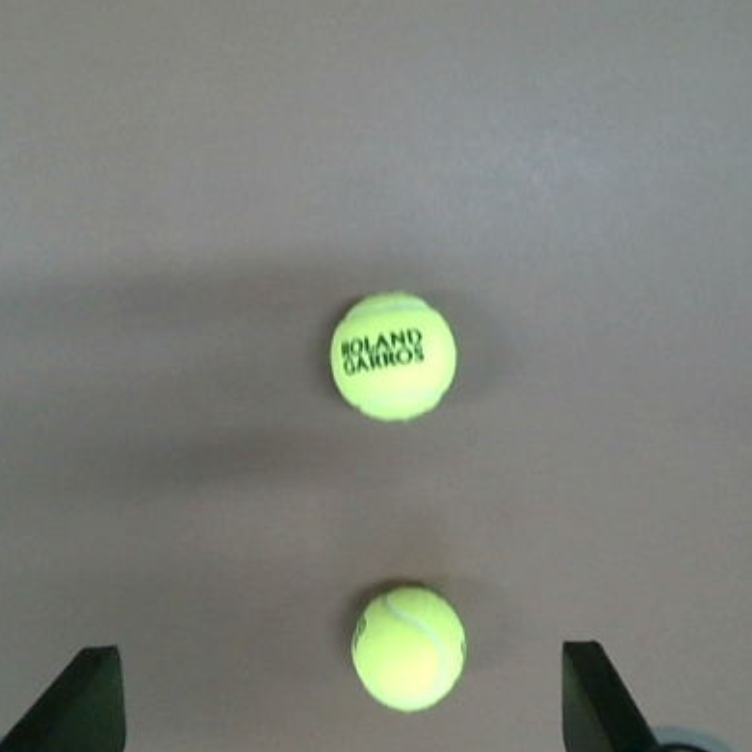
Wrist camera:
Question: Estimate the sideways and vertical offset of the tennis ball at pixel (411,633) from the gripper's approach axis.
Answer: 2.4 cm to the right, 11.0 cm down.

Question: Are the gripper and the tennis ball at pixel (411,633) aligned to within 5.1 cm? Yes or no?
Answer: No.

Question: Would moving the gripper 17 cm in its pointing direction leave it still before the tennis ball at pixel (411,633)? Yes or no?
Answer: Yes.

